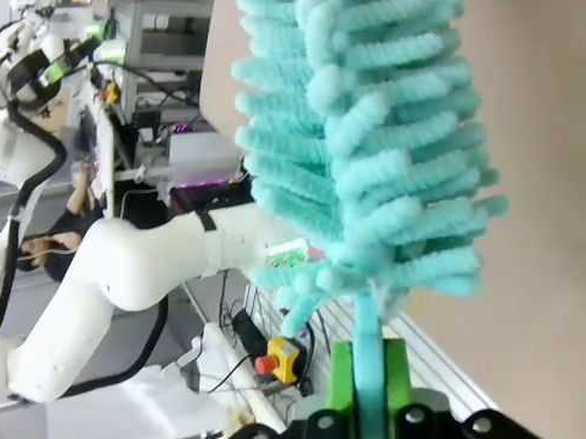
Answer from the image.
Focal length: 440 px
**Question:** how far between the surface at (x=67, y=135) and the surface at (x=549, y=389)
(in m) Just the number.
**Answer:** 2.676

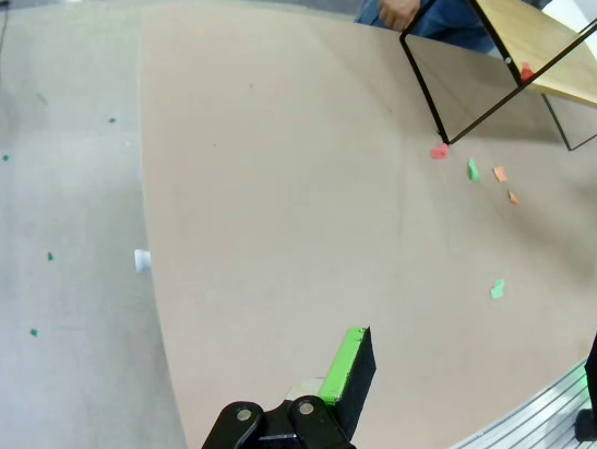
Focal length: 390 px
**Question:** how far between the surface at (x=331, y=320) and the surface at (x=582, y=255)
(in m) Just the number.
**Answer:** 0.567

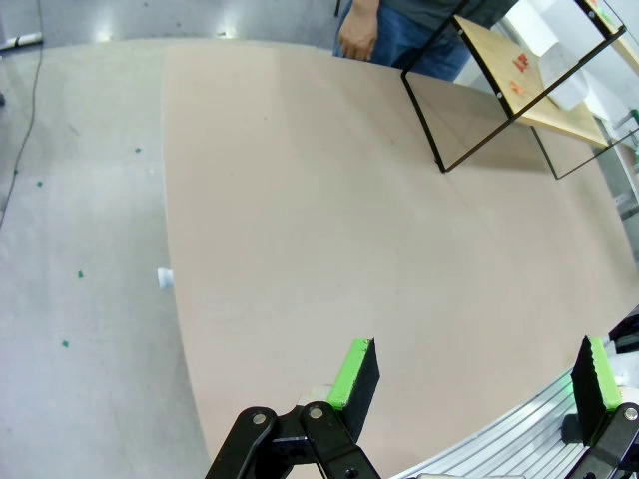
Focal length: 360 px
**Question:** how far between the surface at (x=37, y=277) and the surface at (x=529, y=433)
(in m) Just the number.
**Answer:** 1.304

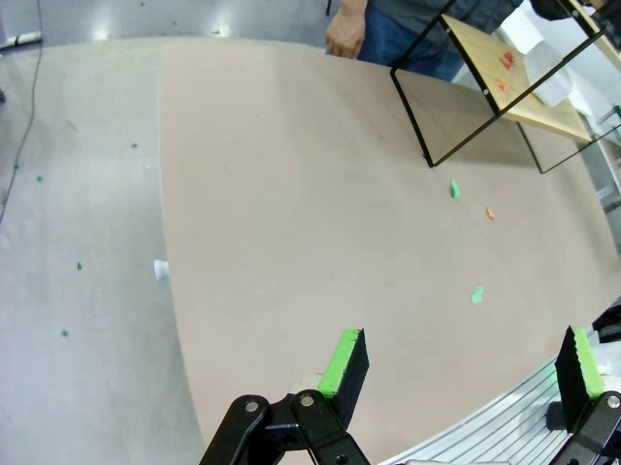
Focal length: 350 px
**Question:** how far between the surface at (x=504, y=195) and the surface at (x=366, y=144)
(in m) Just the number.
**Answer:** 0.340

